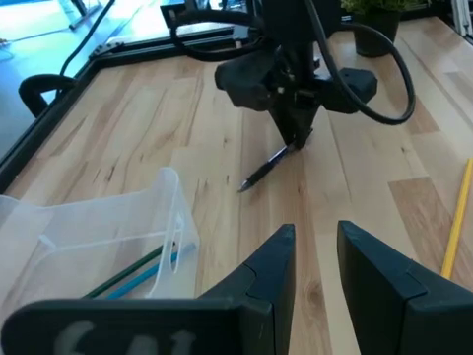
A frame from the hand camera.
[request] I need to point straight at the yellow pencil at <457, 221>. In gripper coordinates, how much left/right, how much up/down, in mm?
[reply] Right by 153 mm / down by 83 mm
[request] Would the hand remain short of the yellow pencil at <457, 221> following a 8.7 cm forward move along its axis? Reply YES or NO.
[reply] YES
